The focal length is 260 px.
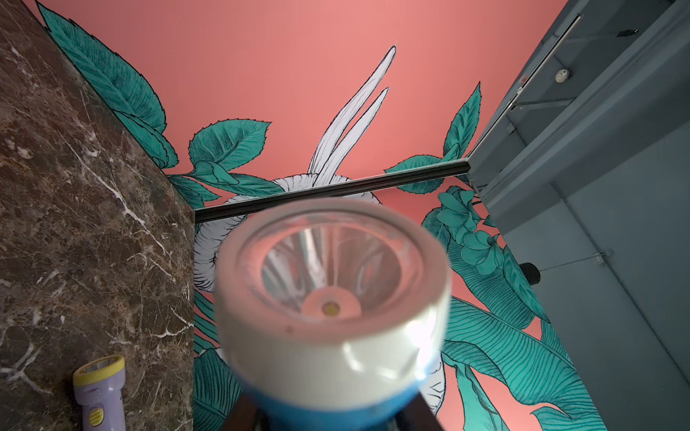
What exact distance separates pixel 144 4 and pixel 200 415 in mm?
502

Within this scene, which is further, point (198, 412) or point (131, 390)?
point (131, 390)

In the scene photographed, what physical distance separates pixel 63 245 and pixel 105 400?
17.4 cm

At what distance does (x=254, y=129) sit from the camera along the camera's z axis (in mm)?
602

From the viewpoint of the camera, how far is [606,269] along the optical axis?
96.85 inches

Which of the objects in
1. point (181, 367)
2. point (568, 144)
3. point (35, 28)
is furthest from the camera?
point (568, 144)

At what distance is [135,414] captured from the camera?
1.206 ft

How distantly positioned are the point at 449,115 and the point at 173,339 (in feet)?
2.845

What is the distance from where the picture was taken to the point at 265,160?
702mm

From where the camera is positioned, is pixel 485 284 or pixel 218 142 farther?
pixel 485 284

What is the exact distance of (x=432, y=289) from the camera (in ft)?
0.228

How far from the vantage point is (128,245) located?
40.9 centimetres

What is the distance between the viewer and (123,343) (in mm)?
365

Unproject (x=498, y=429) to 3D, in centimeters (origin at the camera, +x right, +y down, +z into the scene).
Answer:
(3.9, 5.1, 7.0)

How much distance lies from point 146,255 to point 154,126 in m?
0.253

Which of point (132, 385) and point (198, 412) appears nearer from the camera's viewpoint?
point (198, 412)

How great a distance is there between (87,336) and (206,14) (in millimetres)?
456

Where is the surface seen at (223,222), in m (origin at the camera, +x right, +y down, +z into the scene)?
(-0.396, 0.021, 0.818)

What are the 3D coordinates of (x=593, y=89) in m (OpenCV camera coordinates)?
(1.715, -0.822, 1.893)

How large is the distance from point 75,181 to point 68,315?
16.0 cm

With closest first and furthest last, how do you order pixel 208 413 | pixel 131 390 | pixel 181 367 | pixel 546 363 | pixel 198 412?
pixel 198 412, pixel 131 390, pixel 181 367, pixel 208 413, pixel 546 363

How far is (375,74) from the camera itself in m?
0.581

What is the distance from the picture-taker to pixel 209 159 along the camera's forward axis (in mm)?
637
